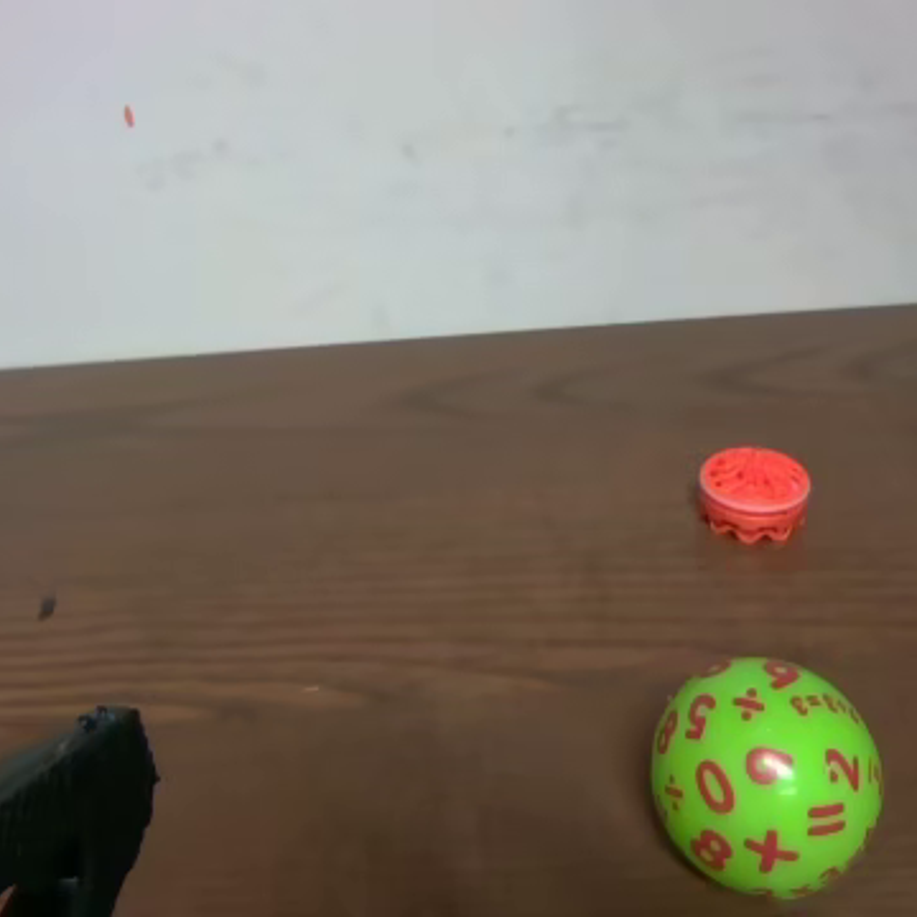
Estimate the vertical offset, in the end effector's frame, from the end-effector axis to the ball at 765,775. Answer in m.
down: 0.095 meters
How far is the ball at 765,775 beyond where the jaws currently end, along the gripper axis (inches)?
about 3.4 inches
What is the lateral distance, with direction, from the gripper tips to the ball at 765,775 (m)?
right: 0.062 meters
